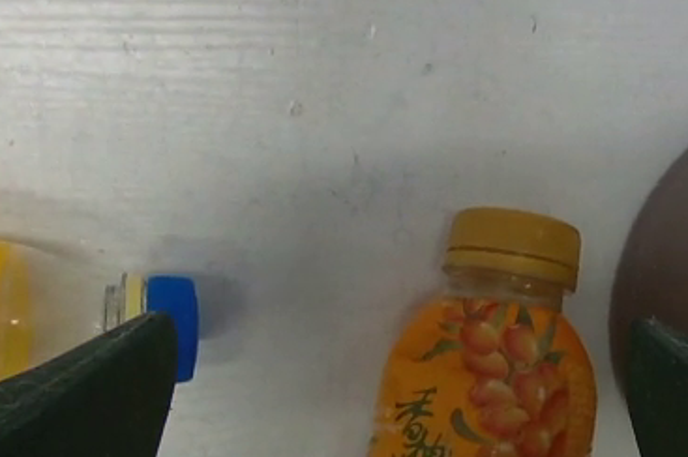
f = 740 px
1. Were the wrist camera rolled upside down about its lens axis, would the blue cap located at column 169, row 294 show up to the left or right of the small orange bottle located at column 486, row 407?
right
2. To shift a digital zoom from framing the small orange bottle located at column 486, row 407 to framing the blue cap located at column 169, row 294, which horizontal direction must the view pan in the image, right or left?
left
